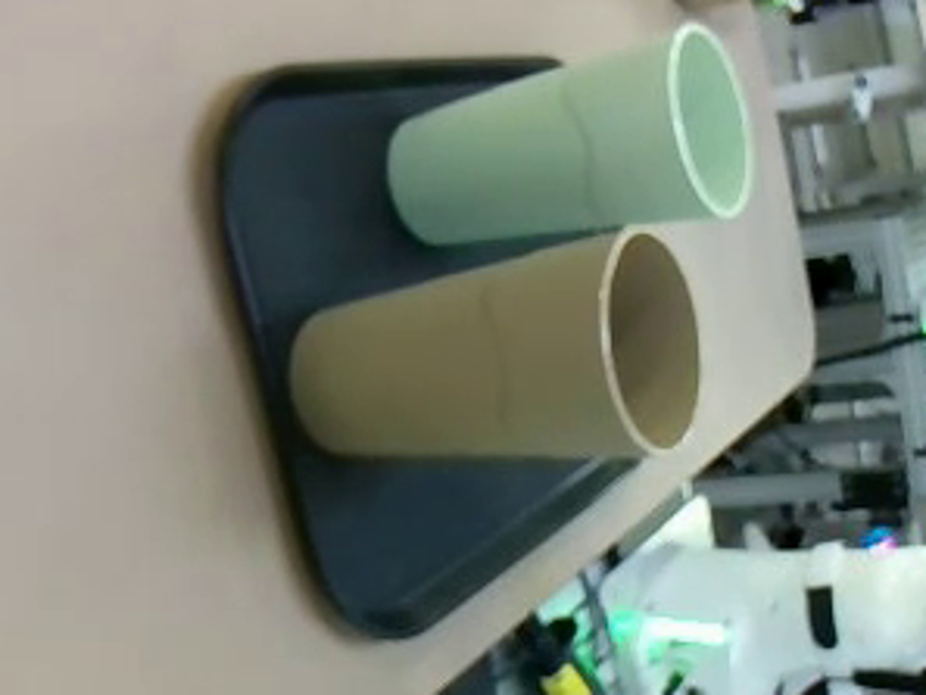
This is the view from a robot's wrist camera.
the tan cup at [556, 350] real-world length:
7 inches.
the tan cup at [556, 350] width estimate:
3 inches.
